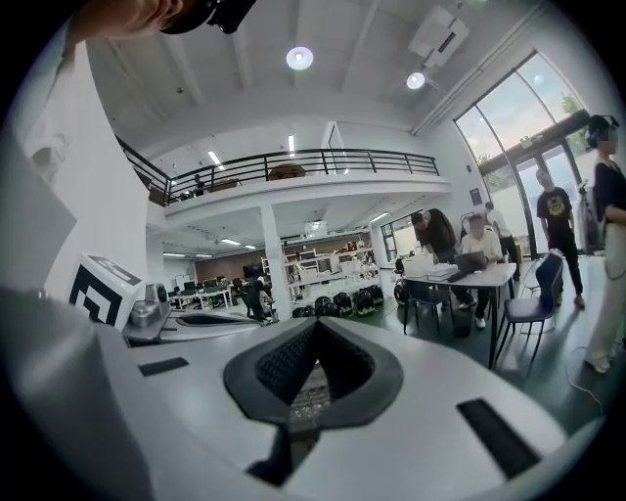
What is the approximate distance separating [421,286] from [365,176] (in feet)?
8.222

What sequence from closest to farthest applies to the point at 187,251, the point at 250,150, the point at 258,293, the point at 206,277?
the point at 258,293 → the point at 250,150 → the point at 187,251 → the point at 206,277

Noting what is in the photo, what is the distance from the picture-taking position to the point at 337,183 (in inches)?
118.19

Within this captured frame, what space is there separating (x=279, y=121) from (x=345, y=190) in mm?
2718

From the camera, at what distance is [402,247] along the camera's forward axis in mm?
6929

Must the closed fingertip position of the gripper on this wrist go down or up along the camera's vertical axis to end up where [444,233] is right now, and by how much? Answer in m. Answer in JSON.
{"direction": "up", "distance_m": 0.277}

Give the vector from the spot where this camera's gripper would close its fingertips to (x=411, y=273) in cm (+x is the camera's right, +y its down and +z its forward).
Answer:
(115.1, 23.7, 147.0)

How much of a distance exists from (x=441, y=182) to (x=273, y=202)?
15.625 feet

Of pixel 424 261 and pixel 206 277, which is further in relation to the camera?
pixel 206 277

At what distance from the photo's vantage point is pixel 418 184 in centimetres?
332.4

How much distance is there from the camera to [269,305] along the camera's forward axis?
3208mm

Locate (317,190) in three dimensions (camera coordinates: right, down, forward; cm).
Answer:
(4.2, -122.8, 295.8)

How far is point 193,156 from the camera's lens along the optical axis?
14.455ft

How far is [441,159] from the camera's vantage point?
3.485 metres

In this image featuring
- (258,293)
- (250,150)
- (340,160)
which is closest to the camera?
(258,293)

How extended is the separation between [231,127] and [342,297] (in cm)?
507.8

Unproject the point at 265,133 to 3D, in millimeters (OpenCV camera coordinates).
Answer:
(-1823, -4235, 4459)

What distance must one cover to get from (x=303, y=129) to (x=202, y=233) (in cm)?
507.2

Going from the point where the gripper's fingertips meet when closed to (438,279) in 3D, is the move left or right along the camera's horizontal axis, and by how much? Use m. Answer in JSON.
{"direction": "right", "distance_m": 1.175}

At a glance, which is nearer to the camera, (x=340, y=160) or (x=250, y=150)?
(x=340, y=160)

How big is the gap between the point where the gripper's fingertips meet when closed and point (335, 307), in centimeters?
238.0

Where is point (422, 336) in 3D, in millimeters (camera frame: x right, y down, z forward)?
(1299, 1060, 1421)

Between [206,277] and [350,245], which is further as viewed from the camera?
[206,277]

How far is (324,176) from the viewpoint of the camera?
114.54 inches

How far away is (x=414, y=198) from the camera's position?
181.89 inches

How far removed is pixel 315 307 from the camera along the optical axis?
2585 mm

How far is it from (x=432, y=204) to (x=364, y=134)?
3361 mm
